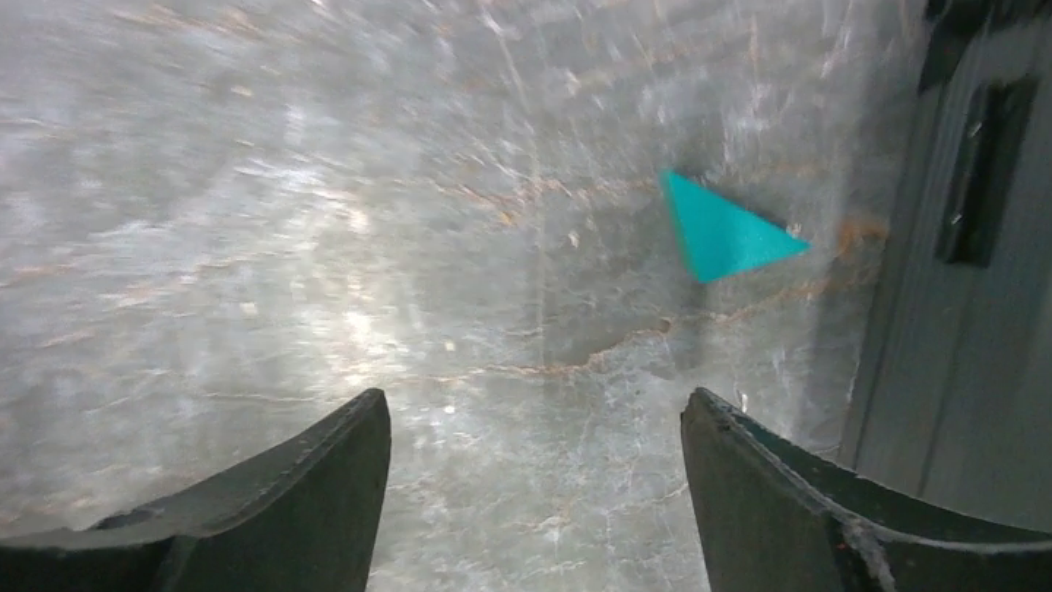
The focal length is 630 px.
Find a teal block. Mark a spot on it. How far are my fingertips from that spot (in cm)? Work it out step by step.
Where the fingertips would meet: at (536, 400), depth ≈ 15.0 cm
Teal block: at (734, 243), depth ≈ 18.6 cm
Forward = object depth − fingertip depth = 18.6 − 15.0 = 3.6 cm
Right of the fingertips ≈ 5.8 cm
Down from the fingertips ≈ -4.2 cm
Total distance = √(forward² + right² + down²) = √(3.6² + 5.8² + (-4.2)²) = 8.0 cm
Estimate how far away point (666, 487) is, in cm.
23.1
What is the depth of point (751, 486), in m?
0.101
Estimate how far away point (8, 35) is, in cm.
21.1
